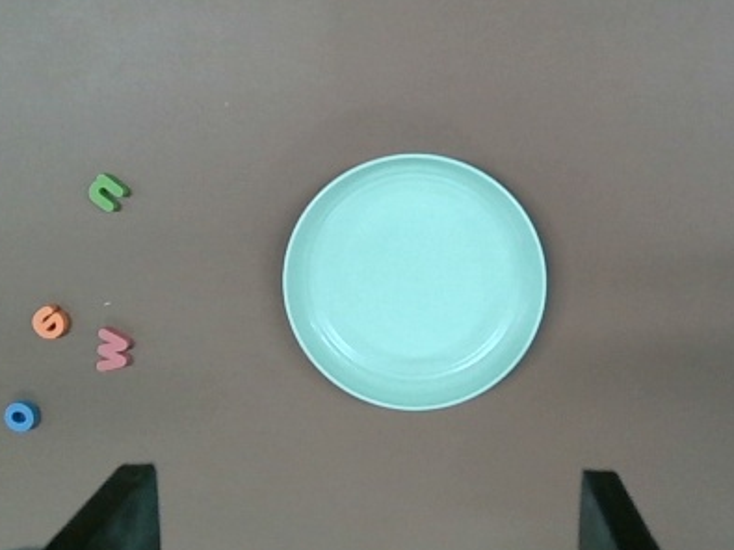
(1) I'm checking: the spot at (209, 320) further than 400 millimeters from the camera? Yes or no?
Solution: yes
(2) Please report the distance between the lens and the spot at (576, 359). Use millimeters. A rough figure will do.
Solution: 568
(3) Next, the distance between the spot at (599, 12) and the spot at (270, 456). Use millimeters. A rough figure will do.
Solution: 440
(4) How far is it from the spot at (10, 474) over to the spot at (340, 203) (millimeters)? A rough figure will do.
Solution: 375
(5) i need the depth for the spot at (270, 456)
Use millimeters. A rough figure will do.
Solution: 618
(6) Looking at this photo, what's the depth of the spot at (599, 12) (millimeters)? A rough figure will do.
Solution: 507
